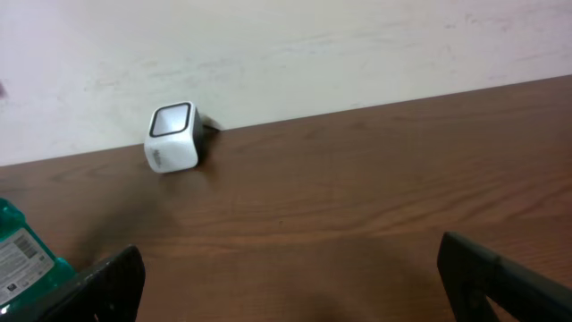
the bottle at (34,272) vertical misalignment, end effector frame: down 14.7 centimetres
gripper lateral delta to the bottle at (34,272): left 24.6 centimetres
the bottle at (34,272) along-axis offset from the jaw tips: 13.8 centimetres
